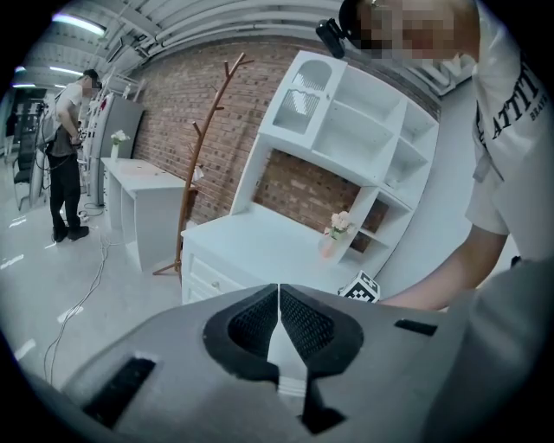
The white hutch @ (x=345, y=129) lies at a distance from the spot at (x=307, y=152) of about 38.9 centimetres.
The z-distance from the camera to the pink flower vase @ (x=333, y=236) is 71.8 centimetres.
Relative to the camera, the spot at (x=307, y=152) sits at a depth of 64.8 centimetres.
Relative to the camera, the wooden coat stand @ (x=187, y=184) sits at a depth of 67.9 centimetres.
